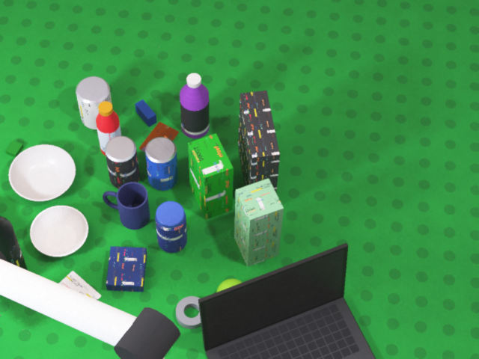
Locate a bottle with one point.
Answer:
(107, 124)

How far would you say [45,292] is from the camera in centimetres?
166.2

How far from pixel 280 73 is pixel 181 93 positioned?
0.305 m

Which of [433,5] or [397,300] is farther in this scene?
[433,5]

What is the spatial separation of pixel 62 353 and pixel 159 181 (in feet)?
1.384

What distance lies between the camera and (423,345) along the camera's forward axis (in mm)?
2128

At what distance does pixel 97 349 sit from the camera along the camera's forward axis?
2.111m

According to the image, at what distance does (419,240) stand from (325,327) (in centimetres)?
29.8

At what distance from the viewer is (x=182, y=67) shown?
2482 mm

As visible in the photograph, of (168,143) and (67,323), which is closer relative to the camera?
(67,323)

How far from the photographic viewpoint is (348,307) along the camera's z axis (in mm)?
2157

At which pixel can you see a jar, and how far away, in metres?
(171,226), 2.128 metres

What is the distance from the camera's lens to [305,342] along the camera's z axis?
211.5cm

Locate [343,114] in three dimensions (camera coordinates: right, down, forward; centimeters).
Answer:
(24.1, -14.9, 242.0)

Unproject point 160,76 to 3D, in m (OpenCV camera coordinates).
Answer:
(-0.185, -0.242, 2.467)

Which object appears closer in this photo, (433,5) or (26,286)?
(26,286)

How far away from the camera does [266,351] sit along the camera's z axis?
2.102 meters

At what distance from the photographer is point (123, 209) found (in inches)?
86.17

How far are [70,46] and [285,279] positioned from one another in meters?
0.861
